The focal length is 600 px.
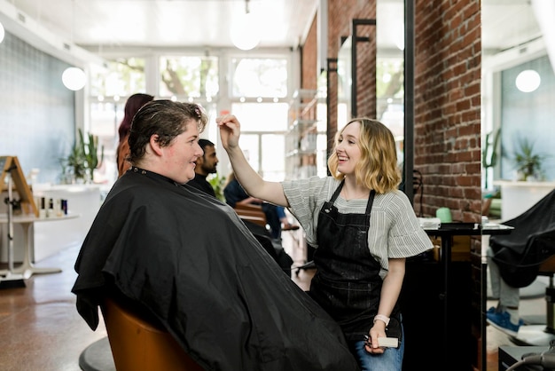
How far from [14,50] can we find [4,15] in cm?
200

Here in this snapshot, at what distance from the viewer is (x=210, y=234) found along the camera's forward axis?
155 cm

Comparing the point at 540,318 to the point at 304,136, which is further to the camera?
the point at 304,136

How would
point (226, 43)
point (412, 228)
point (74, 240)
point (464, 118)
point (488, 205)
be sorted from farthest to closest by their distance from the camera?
point (226, 43), point (74, 240), point (464, 118), point (488, 205), point (412, 228)

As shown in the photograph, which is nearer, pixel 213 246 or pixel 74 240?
pixel 213 246

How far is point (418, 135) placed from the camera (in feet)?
13.3

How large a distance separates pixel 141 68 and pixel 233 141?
11265 millimetres

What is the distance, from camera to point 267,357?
4.93 ft

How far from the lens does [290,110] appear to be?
10.7 meters

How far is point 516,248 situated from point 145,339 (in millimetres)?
1548

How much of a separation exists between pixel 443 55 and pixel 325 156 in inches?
123

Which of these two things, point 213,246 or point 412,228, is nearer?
point 213,246

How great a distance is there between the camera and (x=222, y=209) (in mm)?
1646

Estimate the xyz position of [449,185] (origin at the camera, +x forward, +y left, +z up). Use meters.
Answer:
(3.39, -0.97, 0.00)

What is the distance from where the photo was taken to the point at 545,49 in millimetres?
2027

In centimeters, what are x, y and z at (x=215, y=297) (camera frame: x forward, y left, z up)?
(147, 15, -28)

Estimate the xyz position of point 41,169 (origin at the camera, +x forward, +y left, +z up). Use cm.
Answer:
(1046, 412, 29)

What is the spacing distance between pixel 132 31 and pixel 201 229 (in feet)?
33.6

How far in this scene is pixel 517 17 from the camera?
87.7 inches

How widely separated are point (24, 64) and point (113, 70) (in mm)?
3053

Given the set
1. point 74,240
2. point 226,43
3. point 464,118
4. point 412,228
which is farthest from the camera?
point 226,43

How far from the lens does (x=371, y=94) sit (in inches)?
206

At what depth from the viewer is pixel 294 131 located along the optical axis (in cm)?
948
